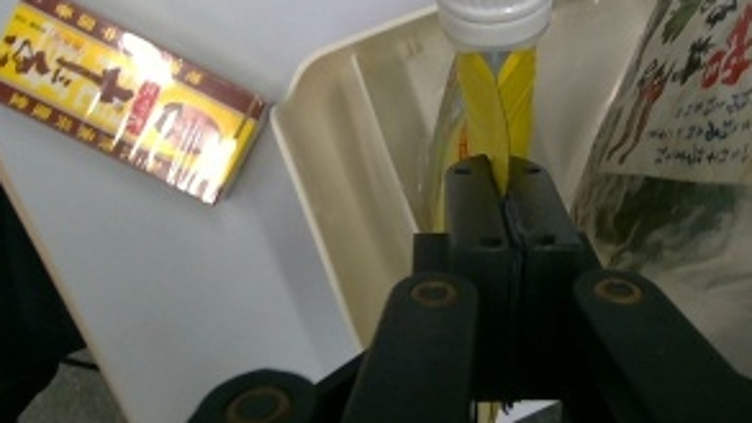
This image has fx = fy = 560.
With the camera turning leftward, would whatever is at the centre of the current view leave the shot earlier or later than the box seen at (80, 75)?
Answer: earlier
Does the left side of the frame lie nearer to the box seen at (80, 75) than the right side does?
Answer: yes
